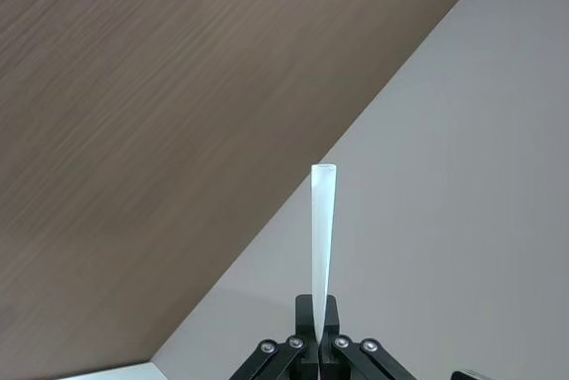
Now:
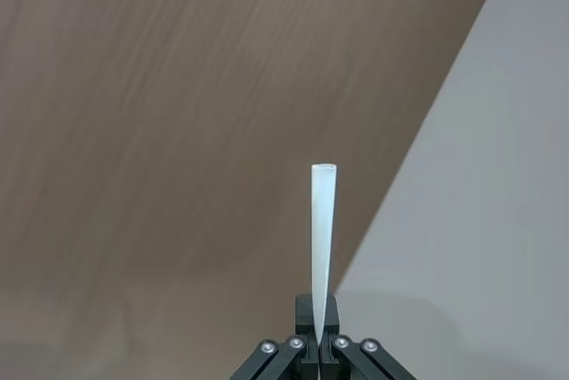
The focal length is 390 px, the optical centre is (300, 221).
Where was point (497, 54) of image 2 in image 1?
[412, 103]
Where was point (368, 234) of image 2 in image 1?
[258, 236]
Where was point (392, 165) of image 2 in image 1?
[298, 175]
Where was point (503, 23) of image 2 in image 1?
[423, 77]
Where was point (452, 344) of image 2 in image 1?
hidden
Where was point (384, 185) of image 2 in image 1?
[286, 192]
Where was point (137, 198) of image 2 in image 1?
[19, 127]
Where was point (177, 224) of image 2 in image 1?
[61, 172]
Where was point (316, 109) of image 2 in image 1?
[248, 96]
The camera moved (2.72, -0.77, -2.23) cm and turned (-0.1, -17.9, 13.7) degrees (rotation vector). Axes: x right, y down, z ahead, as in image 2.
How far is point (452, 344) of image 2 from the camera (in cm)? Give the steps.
Same point in image 1: hidden, so can't triangulate
Estimated depth ~ 65.9 cm
